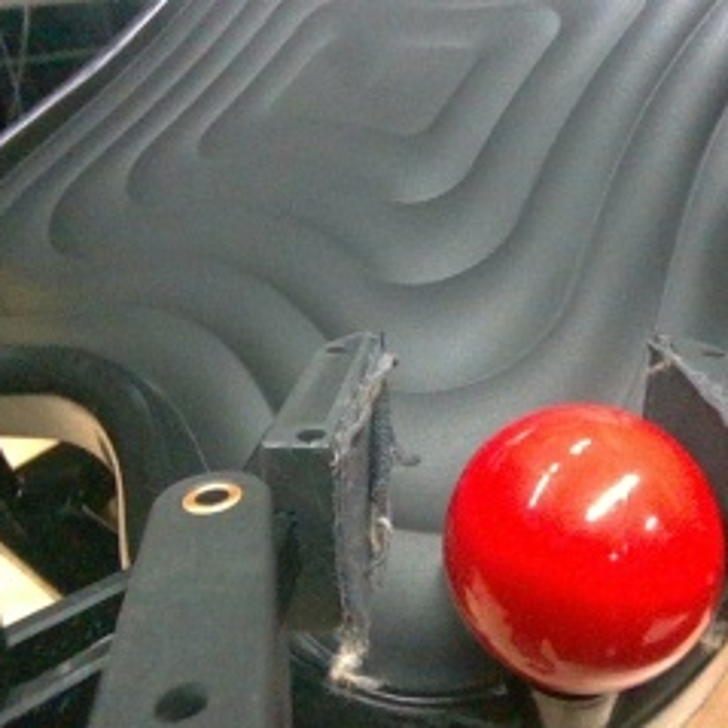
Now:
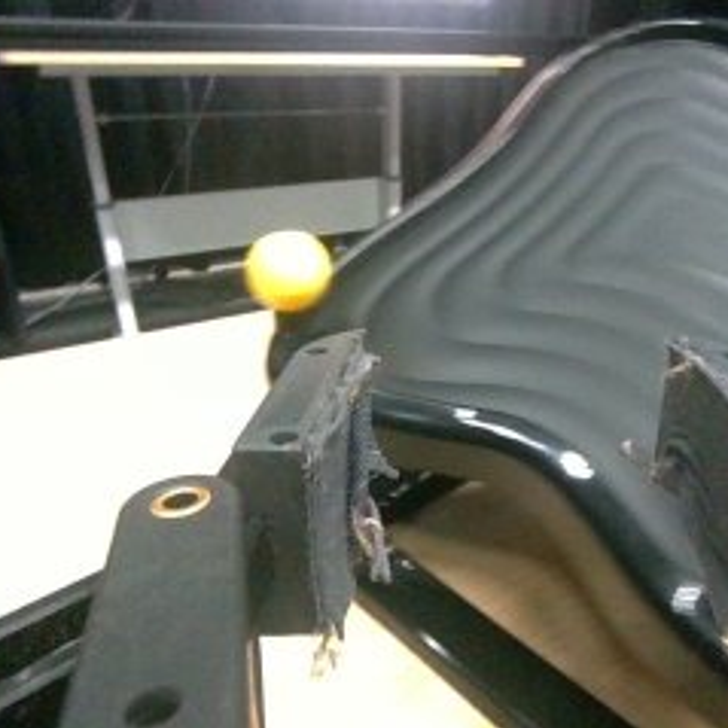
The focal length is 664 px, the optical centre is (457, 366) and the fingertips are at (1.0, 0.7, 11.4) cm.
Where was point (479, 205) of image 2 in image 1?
[115, 103]
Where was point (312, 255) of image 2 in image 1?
out of view
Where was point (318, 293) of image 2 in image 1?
out of view
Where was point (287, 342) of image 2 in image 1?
out of view
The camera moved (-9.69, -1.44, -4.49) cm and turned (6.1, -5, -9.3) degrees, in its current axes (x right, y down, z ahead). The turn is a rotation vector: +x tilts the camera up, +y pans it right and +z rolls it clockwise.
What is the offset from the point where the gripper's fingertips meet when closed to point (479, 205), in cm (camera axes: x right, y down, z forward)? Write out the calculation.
In image 1: (115, 103)
Lens distortion: small
Corrected for the turn = (115, 103) rotated by (-6.1, 5, 9.3) degrees = (234, 147)
Disparity in x = 234 - 479 = -245 px
Pixels from centre = 234 - 457 = -223 px
Depth = (focal length × move right - pixels from centre × move ahead) / disparity = (664 × (-9.69) - (-223) × (-4.49)) / (-245) = (-6434.16 - 1001.27) / (-245) = -7435.43 / (-245) = 30.3 cm
Right of the camera = (x - centre x) × depth / focal length = (479 - 457) × 30.3 / 664 = 1.0 cm
Down from the camera = (y - centre y) × depth / focal length = (205 - 366) × 30.3 / 664 = -7.3 cm
From the fingertips = (right, down, depth) - fingertips = (1.0, -7.3, 30.3) - (1.0, 0.7, 11.4) = (0.0, -8.0, 18.9) cm
Between the fingers? no
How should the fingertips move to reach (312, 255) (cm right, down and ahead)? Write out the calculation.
In image 1: out of view, so can't triangulate
Depth by eye ≈ 26.6 cm
Right of the camera = (x - centre x) × depth / focal length = (312 - 457) × 26.6 / 664 = -5.8 cm
Down from the camera = (y - centre y) × depth / focal length = (255 - 366) × 26.6 / 664 = -4.4 cm
From the fingertips = (right, down, depth) - fingertips = (-5.8, -4.4, 26.6) - (1.0, 0.7, 11.4) = (-6.8, -5.1, 15.2) cm
Between the fingers? no
